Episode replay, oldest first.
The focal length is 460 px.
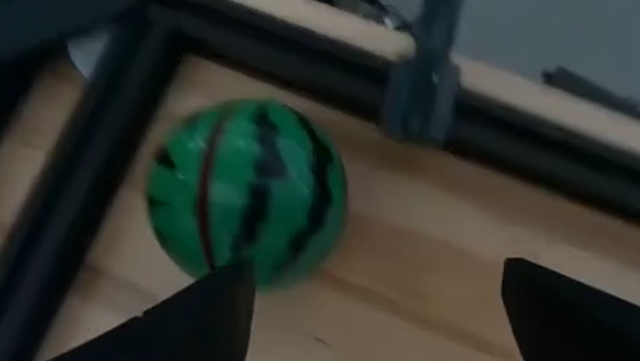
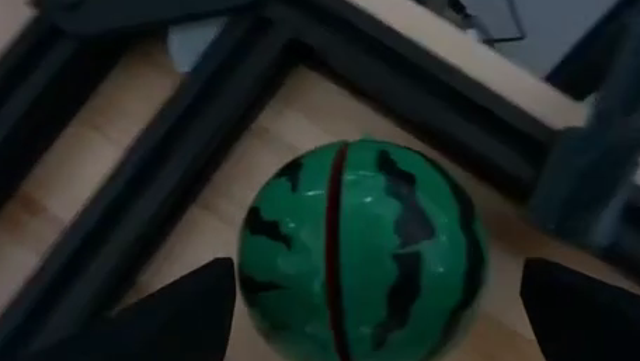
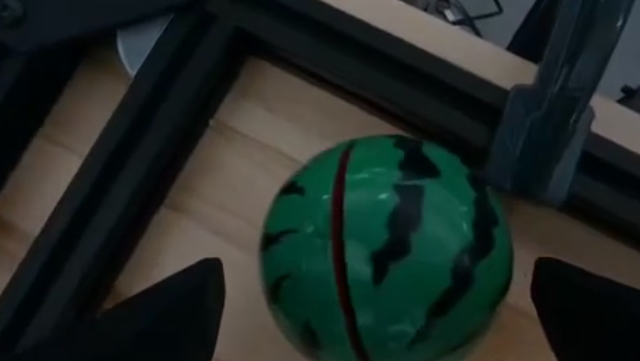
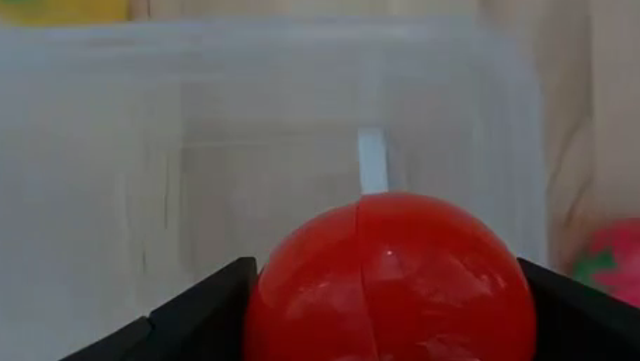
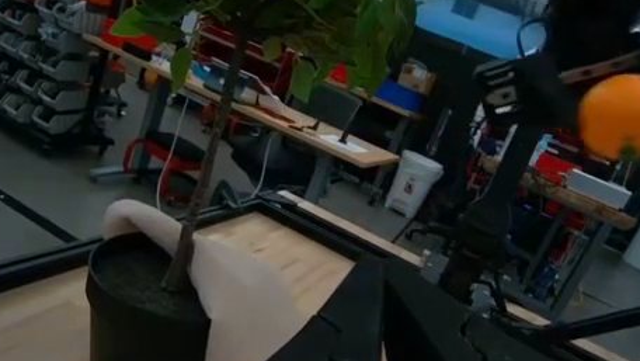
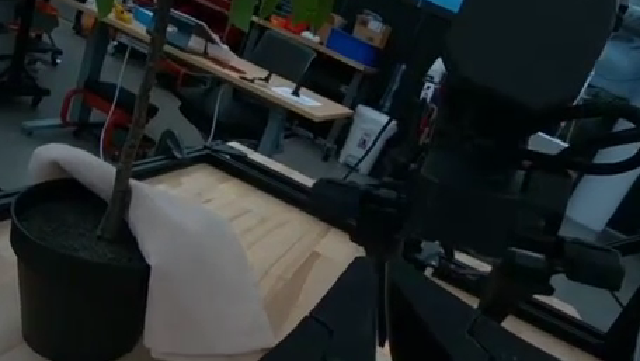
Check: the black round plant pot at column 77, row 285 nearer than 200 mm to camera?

No.

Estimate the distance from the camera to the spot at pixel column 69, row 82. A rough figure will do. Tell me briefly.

Roughly 3948 mm.

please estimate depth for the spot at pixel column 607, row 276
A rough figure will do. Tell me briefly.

Estimated at 254 mm.

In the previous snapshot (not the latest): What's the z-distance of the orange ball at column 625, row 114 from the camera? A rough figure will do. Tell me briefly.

Maybe 294 mm.

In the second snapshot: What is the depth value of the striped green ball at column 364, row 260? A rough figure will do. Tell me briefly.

About 97 mm.

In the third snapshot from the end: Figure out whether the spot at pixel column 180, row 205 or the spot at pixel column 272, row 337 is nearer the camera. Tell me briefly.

The spot at pixel column 272, row 337, I think.

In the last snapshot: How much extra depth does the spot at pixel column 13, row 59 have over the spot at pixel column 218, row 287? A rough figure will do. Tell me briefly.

Roughly 3130 mm farther from the camera.

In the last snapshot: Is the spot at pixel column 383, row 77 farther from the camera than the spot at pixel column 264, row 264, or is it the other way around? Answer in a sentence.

I'd go with the spot at pixel column 383, row 77.

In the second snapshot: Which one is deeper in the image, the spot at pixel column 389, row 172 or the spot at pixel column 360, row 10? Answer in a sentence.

That would be the spot at pixel column 360, row 10.

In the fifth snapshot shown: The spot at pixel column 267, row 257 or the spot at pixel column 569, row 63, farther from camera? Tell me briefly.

Farther: the spot at pixel column 267, row 257

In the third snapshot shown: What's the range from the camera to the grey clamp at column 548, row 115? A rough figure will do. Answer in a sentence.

I'd estimate 121 mm.

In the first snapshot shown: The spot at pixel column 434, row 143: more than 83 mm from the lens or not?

Yes.

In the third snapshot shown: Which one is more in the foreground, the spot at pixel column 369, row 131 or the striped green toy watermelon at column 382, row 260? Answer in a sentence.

The striped green toy watermelon at column 382, row 260 is nearer the lens.

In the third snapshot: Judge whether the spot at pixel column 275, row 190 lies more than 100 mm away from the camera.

Yes.

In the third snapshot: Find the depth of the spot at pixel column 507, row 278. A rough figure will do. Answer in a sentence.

The depth is 106 mm.

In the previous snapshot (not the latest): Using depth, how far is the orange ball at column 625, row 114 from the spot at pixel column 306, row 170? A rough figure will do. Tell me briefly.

Straight line: 3073 mm.

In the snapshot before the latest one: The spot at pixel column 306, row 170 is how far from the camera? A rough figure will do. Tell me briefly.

3352 mm, roughly.

